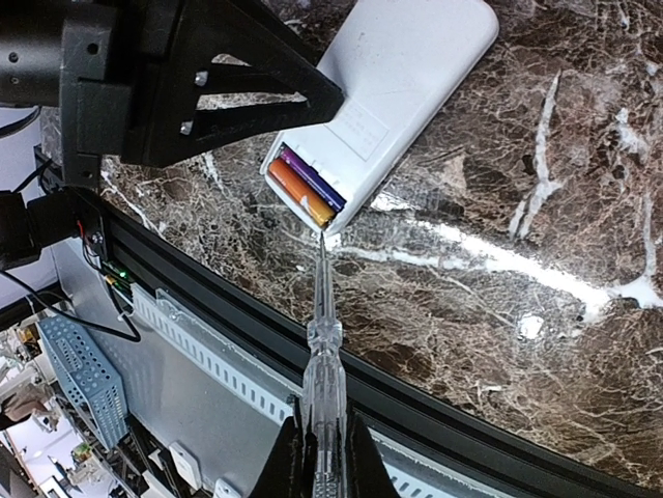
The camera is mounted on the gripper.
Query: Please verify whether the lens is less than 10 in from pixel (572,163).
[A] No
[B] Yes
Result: [B]
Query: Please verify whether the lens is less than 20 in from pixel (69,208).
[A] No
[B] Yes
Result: [B]
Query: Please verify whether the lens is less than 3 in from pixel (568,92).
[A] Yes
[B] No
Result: [B]
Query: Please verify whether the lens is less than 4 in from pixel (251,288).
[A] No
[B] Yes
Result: [A]
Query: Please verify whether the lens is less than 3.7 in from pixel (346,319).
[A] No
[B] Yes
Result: [A]
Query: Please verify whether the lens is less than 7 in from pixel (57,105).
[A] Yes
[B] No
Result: [A]
